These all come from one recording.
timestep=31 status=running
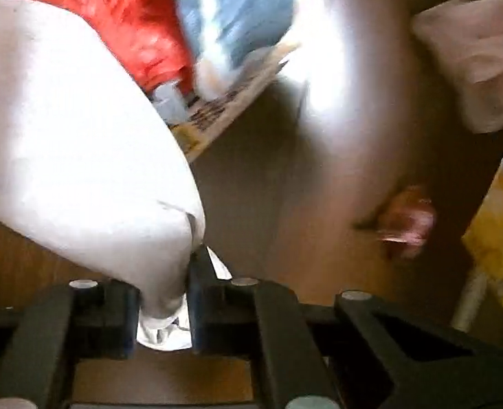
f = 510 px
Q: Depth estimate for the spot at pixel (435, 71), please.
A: 36.8 cm
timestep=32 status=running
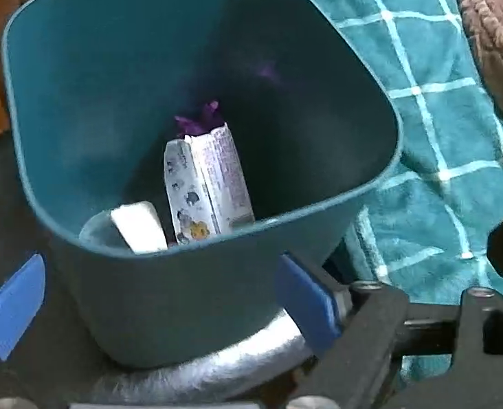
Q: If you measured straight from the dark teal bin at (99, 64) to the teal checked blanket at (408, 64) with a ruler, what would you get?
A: 35.1 cm
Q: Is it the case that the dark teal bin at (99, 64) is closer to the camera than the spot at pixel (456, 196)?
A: yes
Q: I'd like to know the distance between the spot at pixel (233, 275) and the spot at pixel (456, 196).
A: 33.1 cm
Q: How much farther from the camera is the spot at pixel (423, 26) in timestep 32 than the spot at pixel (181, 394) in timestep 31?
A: 19.1 cm
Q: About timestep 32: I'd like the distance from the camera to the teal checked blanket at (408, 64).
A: 55.6 cm
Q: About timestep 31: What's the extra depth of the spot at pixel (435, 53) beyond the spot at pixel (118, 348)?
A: 25.7 cm
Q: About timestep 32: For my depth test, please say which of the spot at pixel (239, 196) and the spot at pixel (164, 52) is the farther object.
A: the spot at pixel (239, 196)
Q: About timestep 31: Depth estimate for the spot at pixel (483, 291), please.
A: 45.2 cm
